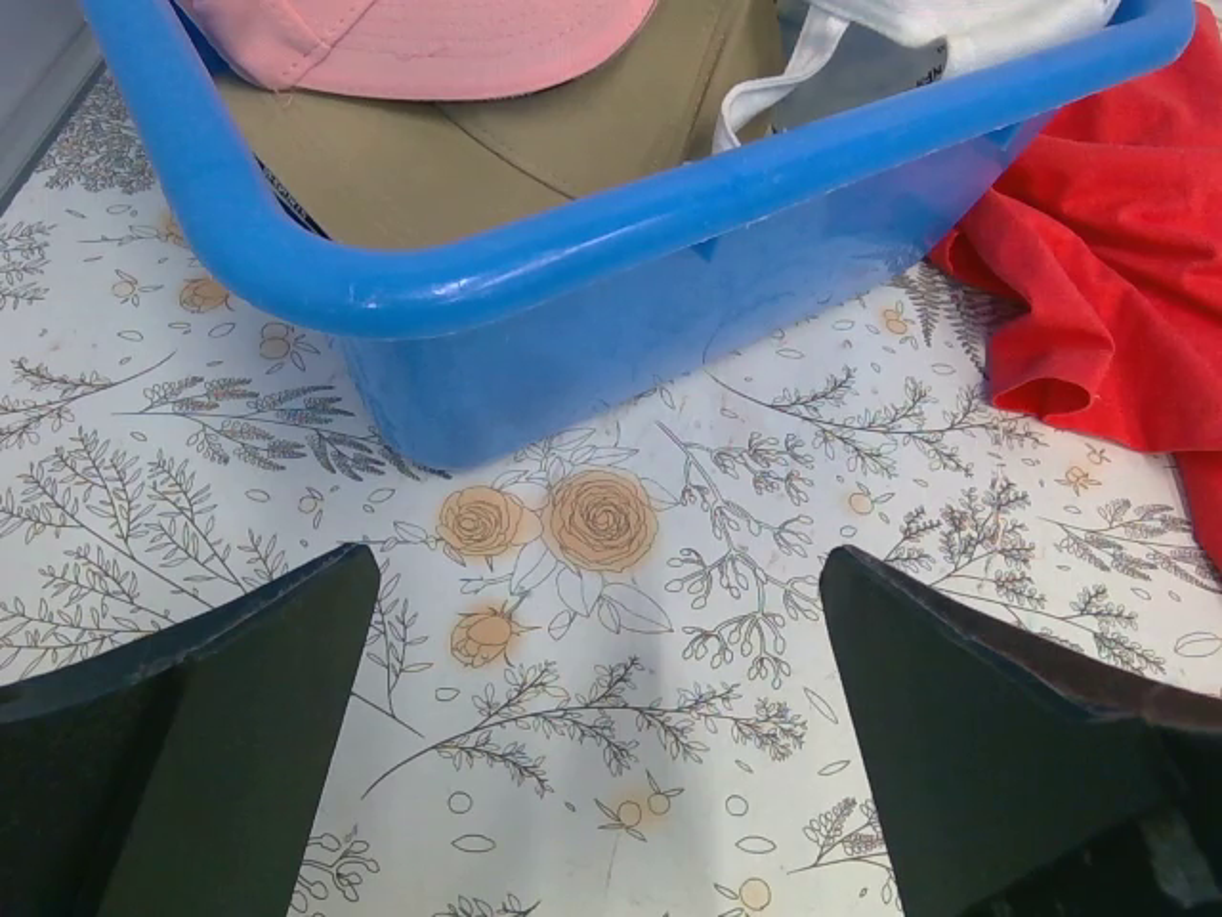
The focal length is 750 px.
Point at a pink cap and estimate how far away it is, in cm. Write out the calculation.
Position in the image: (411, 42)
Edge pixels: (216, 50), (617, 50)
Apparent size = 617 - 216 = 401 px
Physical size ≈ 13.8 cm
Depth = focal length · physical size / apparent size = 750 · 13.8 / 401 = 25.8 cm
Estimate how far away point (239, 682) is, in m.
0.096
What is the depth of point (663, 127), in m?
0.293
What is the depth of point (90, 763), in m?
0.069
